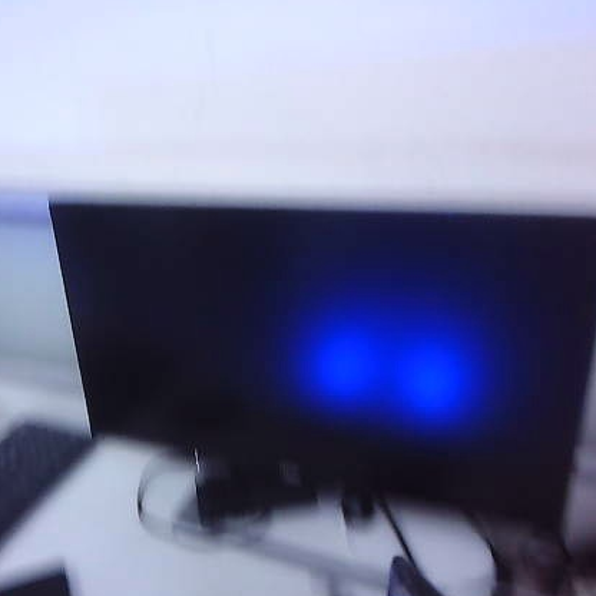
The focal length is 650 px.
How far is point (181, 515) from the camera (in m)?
0.813
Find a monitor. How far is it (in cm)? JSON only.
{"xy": [388, 351], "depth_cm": 61.9}
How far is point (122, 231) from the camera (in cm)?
68.7
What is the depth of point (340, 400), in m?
0.665
